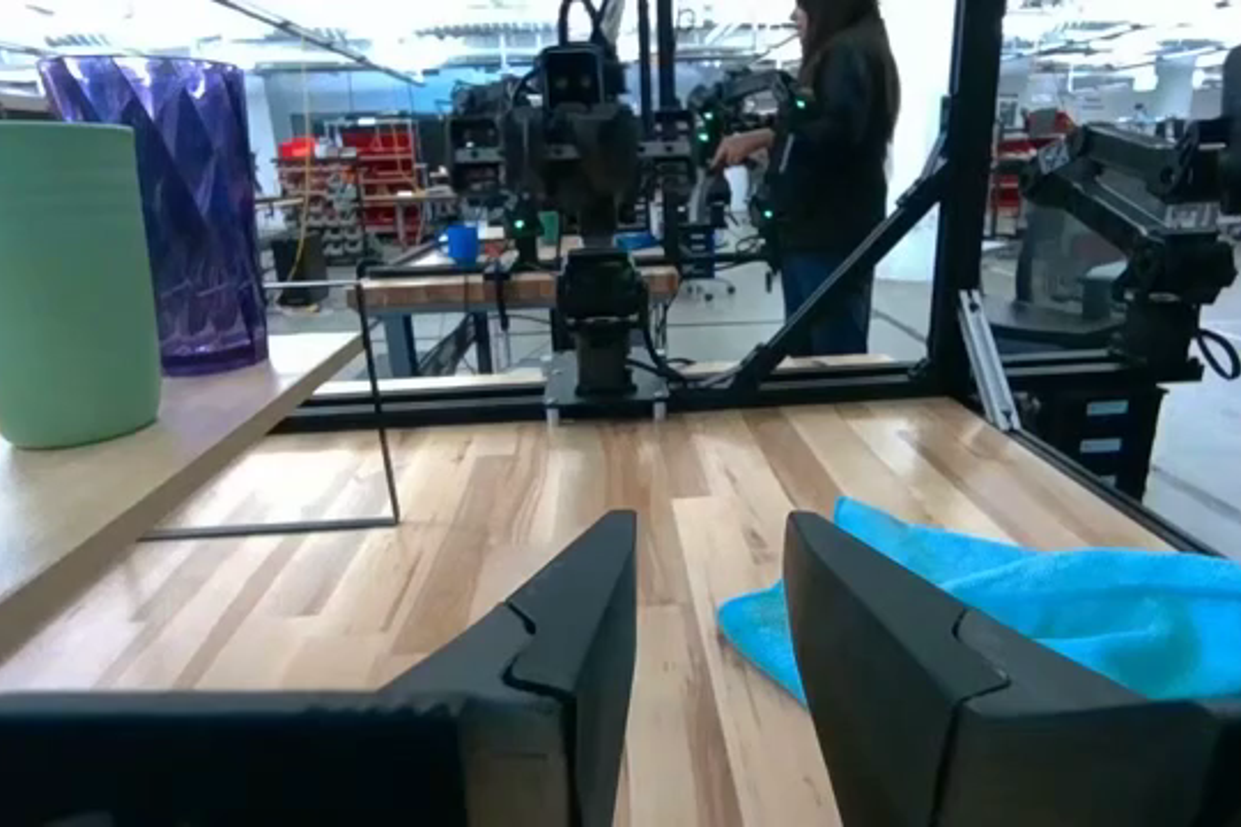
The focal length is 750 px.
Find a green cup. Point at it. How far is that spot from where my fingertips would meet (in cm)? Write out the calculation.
Where the fingertips would meet: pixel (724, 550), depth ≈ 11.0 cm
Green cup: pixel (42, 276), depth ≈ 28.0 cm
Forward = object depth − fingertip depth = 28.0 − 11.0 = 17.0 cm
Right of the fingertips ≈ -24.4 cm
Down from the fingertips ≈ -7.4 cm
Total distance = √(forward² + right² + down²) = √(17.0² + (-24.4)² + (-7.4)²) = 30.6 cm
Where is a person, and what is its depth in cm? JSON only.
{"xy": [835, 116], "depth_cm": 173.3}
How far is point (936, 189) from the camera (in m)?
0.723
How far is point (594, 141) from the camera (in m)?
0.535
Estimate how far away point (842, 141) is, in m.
1.753
